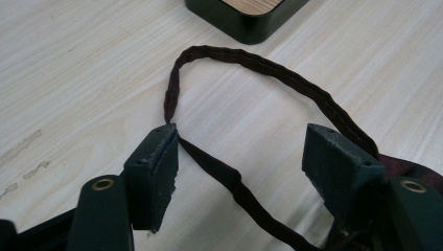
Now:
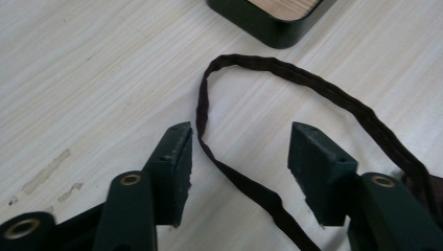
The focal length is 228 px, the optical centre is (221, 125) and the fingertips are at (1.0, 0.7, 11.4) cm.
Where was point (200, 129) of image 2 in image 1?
[169, 112]
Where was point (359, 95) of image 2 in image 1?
[323, 86]
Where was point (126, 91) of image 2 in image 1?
[103, 79]
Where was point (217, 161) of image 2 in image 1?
[184, 141]
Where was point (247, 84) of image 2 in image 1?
[217, 74]
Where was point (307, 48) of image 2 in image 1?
[275, 45]
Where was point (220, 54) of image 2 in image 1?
[192, 45]
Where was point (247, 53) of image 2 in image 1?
[217, 45]
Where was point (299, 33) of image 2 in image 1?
[267, 31]
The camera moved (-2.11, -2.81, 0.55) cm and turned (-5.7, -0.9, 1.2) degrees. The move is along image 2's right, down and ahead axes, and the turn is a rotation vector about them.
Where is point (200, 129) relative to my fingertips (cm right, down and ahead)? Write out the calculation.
Match in image 1: (169, 112)
Lens distortion: small
Without the rotation = (169, 112) rotated by (5.7, 0.9, -1.2) degrees = (172, 90)
Parallax in y = 90 - 129 = -39 px
Pixels from centre = 90 - 125 = -35 px
Depth = (focal length * move down - pixels from centre * move ahead) / parallax = (228 * (-2.81) - (-35) * 0.55) / (-39) = (-640.68 - (-19.25)) / (-39) = -621.43 / (-39) = 15.9 cm
Right of the camera = (x - centre x) * depth / focal length = (200 - 221) * 15.9 / 228 = -1.5 cm
Down from the camera = (y - centre y) * depth / focal length = (129 - 125) * 15.9 / 228 = 0.3 cm
Offset = (right, down, depth) - fingertips = (-1.5, 0.3, 15.9) - (1.0, 0.7, 11.4) = (-2.5, -0.4, 4.5) cm
Between the fingers? no
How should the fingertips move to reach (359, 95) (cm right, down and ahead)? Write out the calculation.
Match in image 1: (323, 86)
Lens distortion: small
Without the rotation = (323, 86) rotated by (5.7, 0.9, -1.2) degrees = (329, 60)
Parallax in y = 60 - 95 = -35 px
Pixels from centre = 60 - 125 = -65 px
Depth = (focal length * move down - pixels from centre * move ahead) / parallax = (228 * (-2.81) - (-65) * 0.55) / (-35) = (-640.68 - (-35.75)) / (-35) = -604.93 / (-35) = 17.3 cm
Right of the camera = (x - centre x) * depth / focal length = (359 - 221) * 17.3 / 228 = 10.5 cm
Down from the camera = (y - centre y) * depth / focal length = (95 - 125) * 17.3 / 228 = -2.3 cm
Offset = (right, down, depth) - fingertips = (10.5, -2.3, 17.3) - (1.0, 0.7, 11.4) = (9.5, -3.0, 5.9) cm
Between the fingers? no
